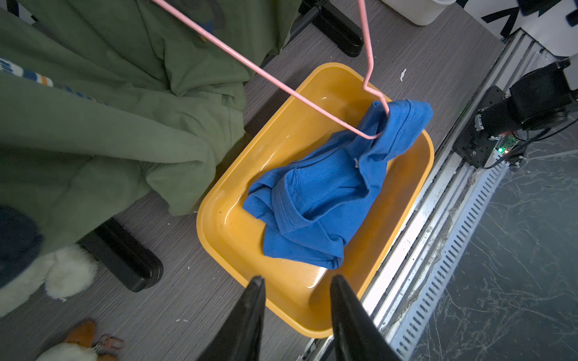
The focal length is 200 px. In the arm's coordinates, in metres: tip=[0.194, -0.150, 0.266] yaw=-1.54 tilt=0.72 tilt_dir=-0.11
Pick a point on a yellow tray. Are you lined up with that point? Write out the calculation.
Yellow tray: pixel (238, 244)
Where the gripper would land, going straight down: (277, 245)
Gap right in the picture ≈ -0.064 m
Gap up in the picture ≈ 0.002 m
Picture right, in the arm's axes = (cos(yaw), sin(yaw)) = (cos(-1.54), sin(-1.54)) = (0.031, -1.000)
Picture up, in the arm's axes = (-sin(yaw), cos(yaw)) = (1.000, 0.031)
Move = gap right × picture right + gap up × picture up = -0.064 × (0.031, -1.000) + 0.002 × (1.000, 0.031) = (0.000, 0.064) m
New position = tip + move = (0.194, -0.150) + (0.000, 0.064) = (0.194, -0.086) m
Length of the move = √(0.000² + 0.064²) = 0.064 m
Lined up (within 0.02 m)? 0.064 ≥ 0.02, so no
